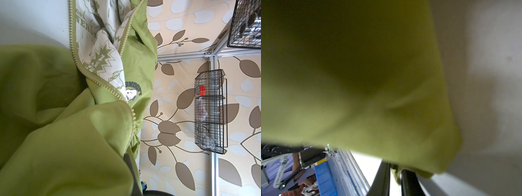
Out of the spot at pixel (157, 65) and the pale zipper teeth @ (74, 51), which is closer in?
pale zipper teeth @ (74, 51)
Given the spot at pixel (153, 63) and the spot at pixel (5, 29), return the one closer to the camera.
spot at pixel (5, 29)
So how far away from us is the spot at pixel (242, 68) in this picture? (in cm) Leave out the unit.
67.7
